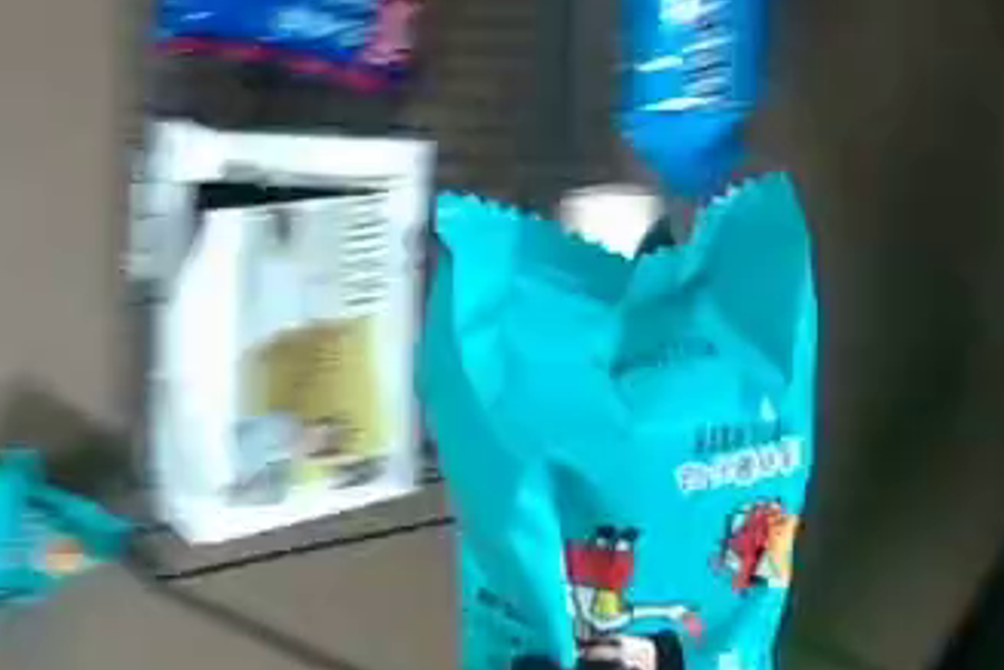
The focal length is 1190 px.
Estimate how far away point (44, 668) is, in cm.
47.8
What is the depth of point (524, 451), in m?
0.143
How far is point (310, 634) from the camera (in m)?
0.556
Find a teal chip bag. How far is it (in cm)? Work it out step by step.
Pixel: (616, 402)
Opposite edges: (460, 513), (797, 513)
Apparent size = 797 - 460 = 337 px
Real size ≈ 4.3 cm
Distance from the camera = focal length * real size / apparent size = 1190 * 4.3 / 337 = 15.2 cm
